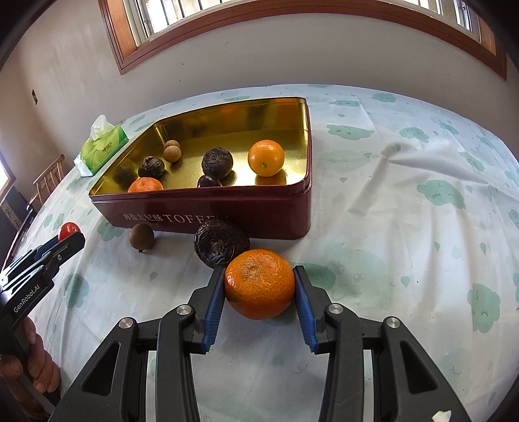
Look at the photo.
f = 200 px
Checking the dark wrinkled fruit at <219, 241> against the orange at <260, 283>, the one with less depth is the orange.
The width across the orange at <260, 283> works out to 3.7 centimetres.
